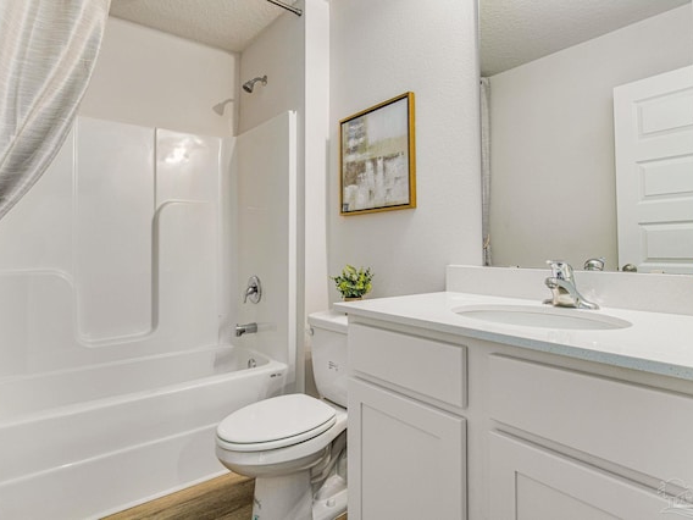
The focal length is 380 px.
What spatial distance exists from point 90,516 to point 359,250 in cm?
153

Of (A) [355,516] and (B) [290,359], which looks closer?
(A) [355,516]

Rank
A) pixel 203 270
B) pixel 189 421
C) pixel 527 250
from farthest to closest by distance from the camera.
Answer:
pixel 203 270 → pixel 189 421 → pixel 527 250

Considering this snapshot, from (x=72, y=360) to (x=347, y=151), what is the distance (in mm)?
1774

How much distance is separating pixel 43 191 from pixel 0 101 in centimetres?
122

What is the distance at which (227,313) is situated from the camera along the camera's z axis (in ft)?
7.96

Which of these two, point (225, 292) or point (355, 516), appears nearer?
point (355, 516)

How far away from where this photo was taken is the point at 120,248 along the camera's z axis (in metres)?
2.12

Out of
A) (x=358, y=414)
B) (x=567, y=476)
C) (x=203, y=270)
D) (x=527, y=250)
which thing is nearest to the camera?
(x=567, y=476)

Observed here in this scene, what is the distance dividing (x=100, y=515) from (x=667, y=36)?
242 centimetres

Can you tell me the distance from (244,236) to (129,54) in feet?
4.18

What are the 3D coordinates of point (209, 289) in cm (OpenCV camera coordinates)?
(-86, 19, 237)

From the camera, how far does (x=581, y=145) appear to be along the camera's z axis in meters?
1.20

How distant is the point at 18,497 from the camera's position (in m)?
1.29

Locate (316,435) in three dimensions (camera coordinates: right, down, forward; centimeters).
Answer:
(-11, 61, 133)

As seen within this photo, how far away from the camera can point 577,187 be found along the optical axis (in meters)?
1.20

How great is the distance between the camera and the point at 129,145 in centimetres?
214

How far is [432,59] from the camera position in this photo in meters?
1.57

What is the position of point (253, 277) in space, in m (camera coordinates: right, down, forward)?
(-0.56, 0.11, 2.27)

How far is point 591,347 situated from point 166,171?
2290mm

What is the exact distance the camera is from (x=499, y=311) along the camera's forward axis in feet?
3.87

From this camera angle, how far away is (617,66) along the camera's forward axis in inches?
44.2

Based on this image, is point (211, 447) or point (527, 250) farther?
point (211, 447)
